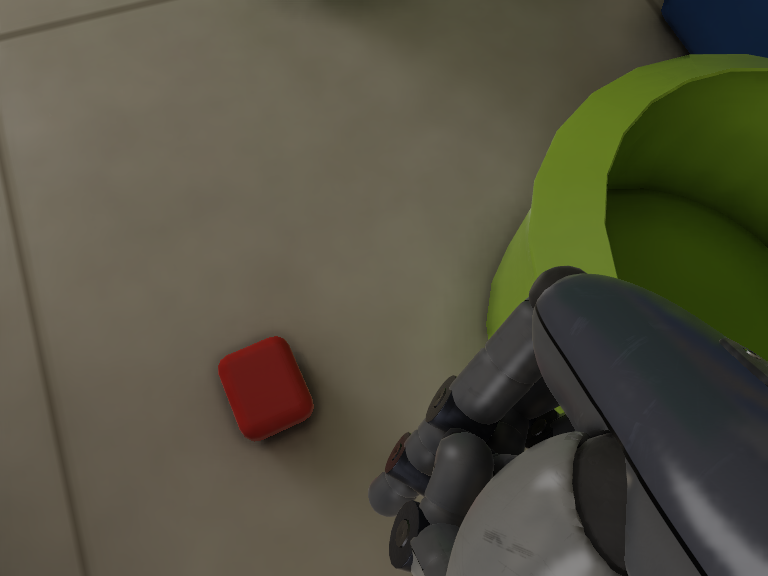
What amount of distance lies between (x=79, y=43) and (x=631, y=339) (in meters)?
0.55

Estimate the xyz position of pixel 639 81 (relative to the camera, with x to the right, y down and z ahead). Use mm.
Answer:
(146, -118, 330)

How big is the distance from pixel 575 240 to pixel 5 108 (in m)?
0.46

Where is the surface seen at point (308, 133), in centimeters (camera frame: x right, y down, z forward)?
(-6.3, -12.9, 48.0)

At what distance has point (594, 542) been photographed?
3.50 inches

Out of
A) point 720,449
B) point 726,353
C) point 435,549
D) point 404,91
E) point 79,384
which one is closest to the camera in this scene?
point 720,449

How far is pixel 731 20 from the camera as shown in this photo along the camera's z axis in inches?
18.79

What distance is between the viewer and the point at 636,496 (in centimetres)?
8.2

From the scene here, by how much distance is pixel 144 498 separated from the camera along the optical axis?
1.211 ft

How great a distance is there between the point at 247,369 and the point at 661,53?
471 millimetres

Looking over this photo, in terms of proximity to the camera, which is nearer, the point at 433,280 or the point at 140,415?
the point at 140,415

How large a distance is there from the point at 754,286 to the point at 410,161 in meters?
0.29

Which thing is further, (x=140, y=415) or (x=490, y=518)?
(x=140, y=415)

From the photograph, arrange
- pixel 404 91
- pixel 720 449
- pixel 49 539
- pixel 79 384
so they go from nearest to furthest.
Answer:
1. pixel 720 449
2. pixel 49 539
3. pixel 79 384
4. pixel 404 91

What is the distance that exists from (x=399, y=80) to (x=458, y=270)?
0.19 m

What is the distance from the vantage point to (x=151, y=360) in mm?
402

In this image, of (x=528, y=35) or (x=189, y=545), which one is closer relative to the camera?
(x=189, y=545)

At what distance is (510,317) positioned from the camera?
14.6cm

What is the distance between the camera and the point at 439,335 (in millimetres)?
422

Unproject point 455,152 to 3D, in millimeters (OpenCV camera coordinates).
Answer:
(60, -114, 482)

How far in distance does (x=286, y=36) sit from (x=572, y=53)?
0.26m

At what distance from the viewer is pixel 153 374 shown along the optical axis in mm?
399

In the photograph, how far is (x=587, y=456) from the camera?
9.4 cm
